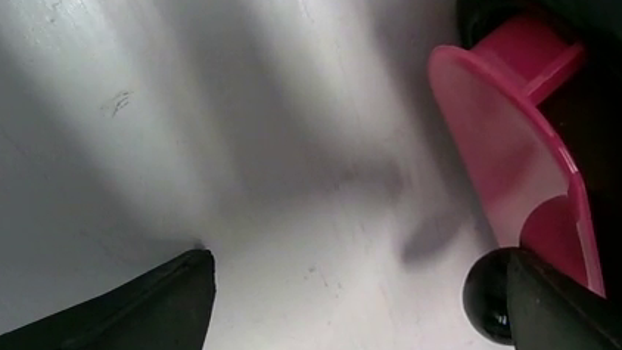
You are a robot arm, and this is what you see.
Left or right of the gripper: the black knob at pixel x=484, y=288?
right
